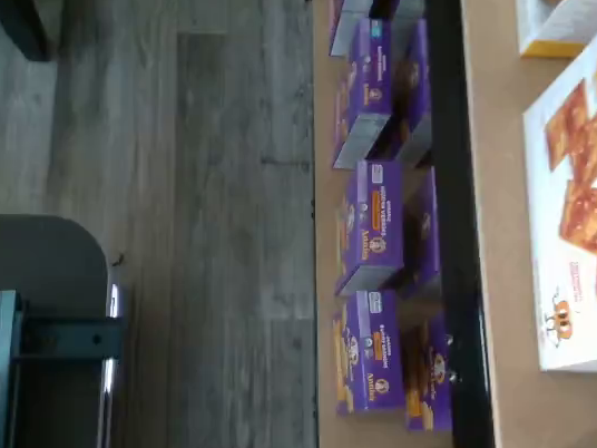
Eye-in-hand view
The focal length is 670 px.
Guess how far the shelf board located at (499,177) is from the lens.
35.9 cm

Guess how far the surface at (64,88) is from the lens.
112.7 cm

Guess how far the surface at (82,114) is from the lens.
111.5 cm

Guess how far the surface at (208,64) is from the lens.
116.6 cm

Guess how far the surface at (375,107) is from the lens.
86.8 cm

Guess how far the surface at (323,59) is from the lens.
111.4 cm

